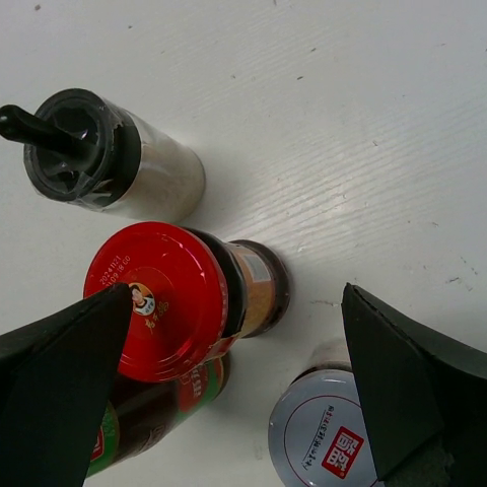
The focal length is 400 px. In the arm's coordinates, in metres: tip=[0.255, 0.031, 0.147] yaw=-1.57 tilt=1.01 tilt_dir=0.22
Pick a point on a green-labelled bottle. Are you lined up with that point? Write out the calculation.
Green-labelled bottle: pixel (147, 405)
Spot straight below the gripper: (307, 290)
Error right in the image ≈ -0.057 m
Error up in the image ≈ -0.056 m
Image right, in the arm's axes = (cos(yaw), sin(yaw)) = (cos(-1.57), sin(-1.57)) = (0.001, -1.000)
Image up, in the arm's axes = (-sin(yaw), cos(yaw)) = (1.000, 0.001)
Move = error right × image right + error up × image up = -0.057 × (0.001, -1.000) + (-0.056) × (1.000, 0.001) = (-0.056, 0.057) m
Goal = tip + move = (0.255, 0.031) + (-0.056, 0.057) = (0.199, 0.088) m
Distance to move = √((-0.056)² + 0.057²) = 0.080 m
Lined up (within 0.02 m)? 0.080 ≥ 0.02, so no
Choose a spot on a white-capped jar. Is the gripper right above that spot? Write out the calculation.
White-capped jar: pixel (324, 439)
Spot straight below the gripper: (307, 290)
Error right in the image ≈ 0.026 m
Error up in the image ≈ -0.065 m
Image right, in the arm's axes = (cos(yaw), sin(yaw)) = (cos(-1.57), sin(-1.57)) = (0.001, -1.000)
Image up, in the arm's axes = (-sin(yaw), cos(yaw)) = (1.000, 0.001)
Move = error right × image right + error up × image up = 0.026 × (0.001, -1.000) + (-0.065) × (1.000, 0.001) = (-0.065, -0.026) m
Goal = tip + move = (0.255, 0.031) + (-0.065, -0.026) = (0.190, 0.005) m
Distance to move = √((-0.065)² + (-0.026)²) = 0.070 m
Lined up (within 0.02 m)? 0.070 ≥ 0.02, so no
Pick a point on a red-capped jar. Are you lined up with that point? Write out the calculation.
Red-capped jar: pixel (156, 299)
Spot straight below the gripper: (307, 290)
Error right in the image ≈ -0.034 m
Error up in the image ≈ -0.003 m
Image right, in the arm's axes = (cos(yaw), sin(yaw)) = (cos(-1.57), sin(-1.57)) = (0.001, -1.000)
Image up, in the arm's axes = (-sin(yaw), cos(yaw)) = (1.000, 0.001)
Move = error right × image right + error up × image up = -0.034 × (0.001, -1.000) + (-0.003) × (1.000, 0.001) = (-0.003, 0.034) m
Goal = tip + move = (0.255, 0.031) + (-0.003, 0.034) = (0.252, 0.065) m
Distance to move = √((-0.003)² + 0.034²) = 0.034 m
Lined up (within 0.02 m)? 0.034 ≥ 0.02, so no
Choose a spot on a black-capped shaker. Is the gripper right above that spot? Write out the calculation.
Black-capped shaker: pixel (95, 154)
Spot straight below the gripper: (307, 290)
Error right in the image ≈ -0.086 m
Error up in the image ≈ 0.069 m
Image right, in the arm's axes = (cos(yaw), sin(yaw)) = (cos(-1.57), sin(-1.57)) = (0.001, -1.000)
Image up, in the arm's axes = (-sin(yaw), cos(yaw)) = (1.000, 0.001)
Move = error right × image right + error up × image up = -0.086 × (0.001, -1.000) + 0.069 × (1.000, 0.001) = (0.069, 0.086) m
Goal = tip + move = (0.255, 0.031) + (0.069, 0.086) = (0.324, 0.117) m
Distance to move = √(0.069² + 0.086²) = 0.110 m
Lined up (within 0.02 m)? 0.110 ≥ 0.02, so no
